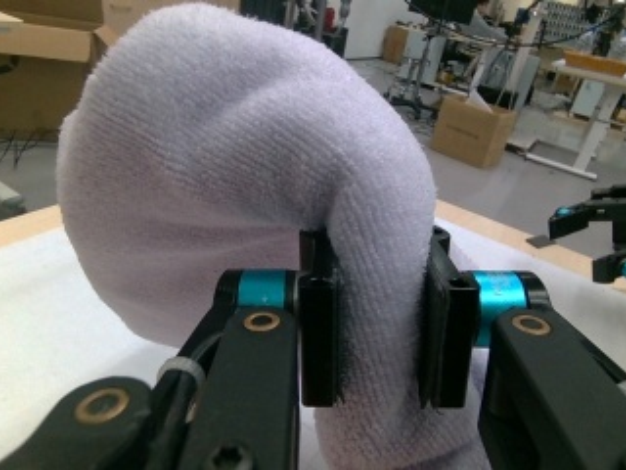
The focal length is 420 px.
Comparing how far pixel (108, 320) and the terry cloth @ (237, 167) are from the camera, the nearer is the terry cloth @ (237, 167).
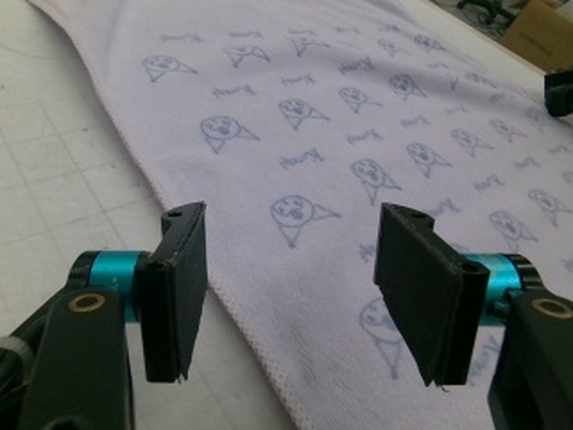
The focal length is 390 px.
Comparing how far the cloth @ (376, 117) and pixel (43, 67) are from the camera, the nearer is pixel (43, 67).
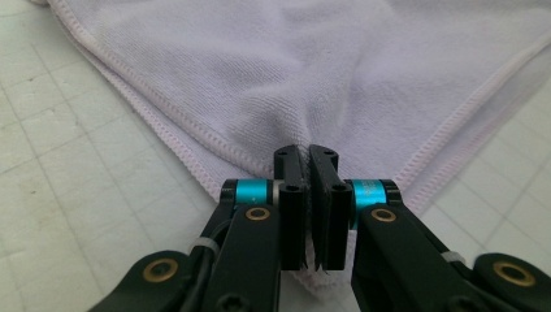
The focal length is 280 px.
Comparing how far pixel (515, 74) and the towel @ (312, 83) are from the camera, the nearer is the towel @ (312, 83).
